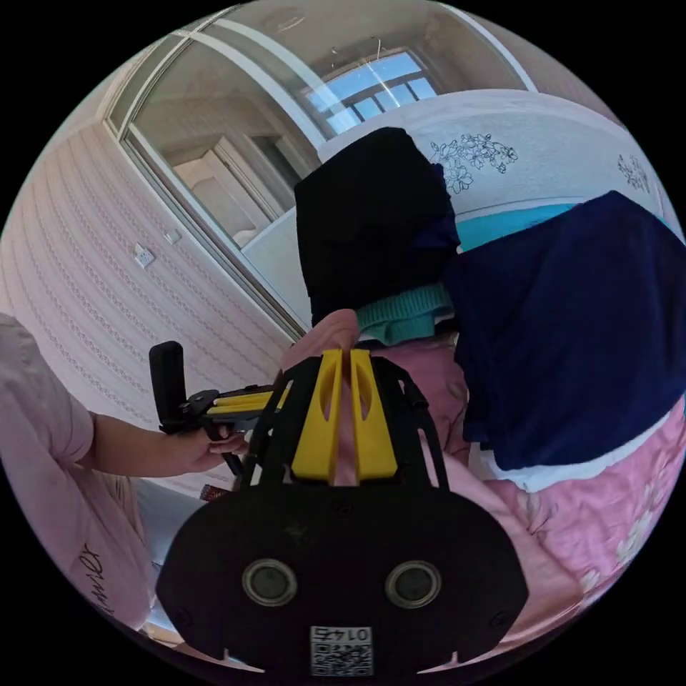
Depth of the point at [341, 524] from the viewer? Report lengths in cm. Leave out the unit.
4.0
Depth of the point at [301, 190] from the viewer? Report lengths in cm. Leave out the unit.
35.8
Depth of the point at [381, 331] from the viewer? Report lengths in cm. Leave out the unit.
29.7
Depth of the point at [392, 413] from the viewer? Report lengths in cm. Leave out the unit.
7.8
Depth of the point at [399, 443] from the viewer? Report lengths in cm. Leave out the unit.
6.6
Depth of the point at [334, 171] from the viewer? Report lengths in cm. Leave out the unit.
29.7
